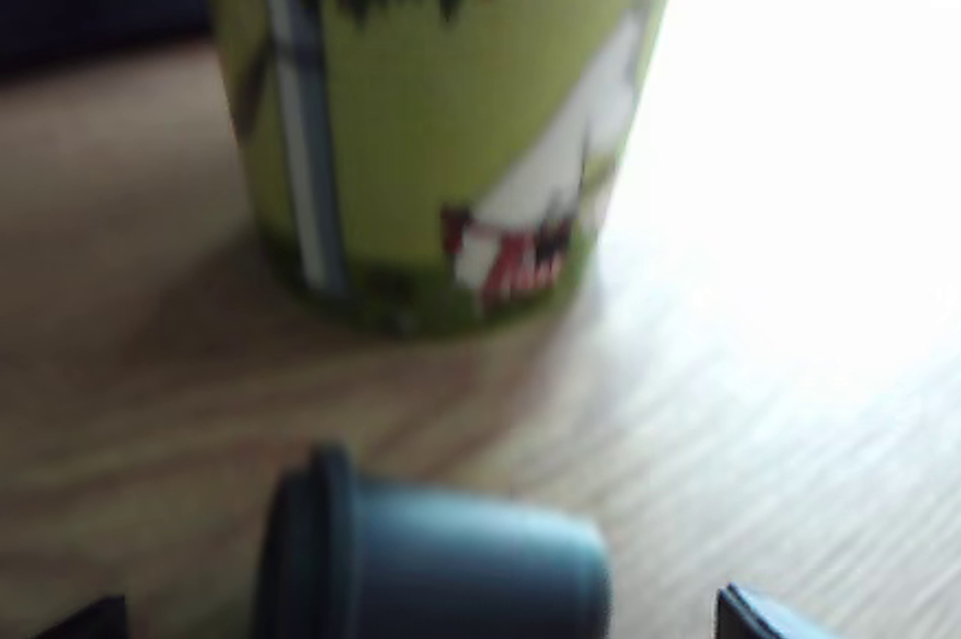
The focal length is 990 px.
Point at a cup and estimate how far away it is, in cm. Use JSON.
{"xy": [406, 596], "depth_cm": 11.7}
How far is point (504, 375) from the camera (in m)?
0.180
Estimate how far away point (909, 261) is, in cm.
19.9
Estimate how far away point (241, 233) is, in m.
0.211
